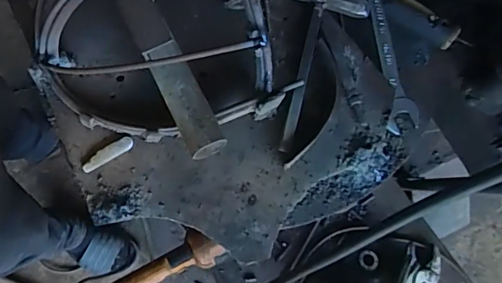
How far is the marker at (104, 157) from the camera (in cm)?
39.6
